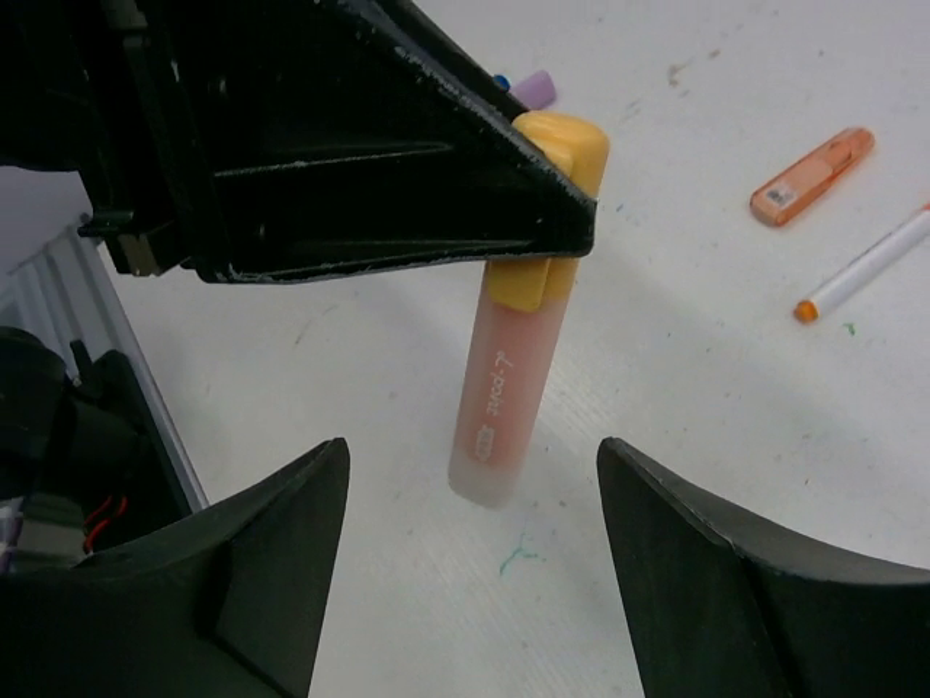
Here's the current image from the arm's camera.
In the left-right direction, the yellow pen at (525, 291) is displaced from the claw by 1.3 cm right.
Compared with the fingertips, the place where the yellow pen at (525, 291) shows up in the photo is higher.
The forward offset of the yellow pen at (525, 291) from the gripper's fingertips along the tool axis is 1.9 cm.
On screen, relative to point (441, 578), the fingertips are higher.
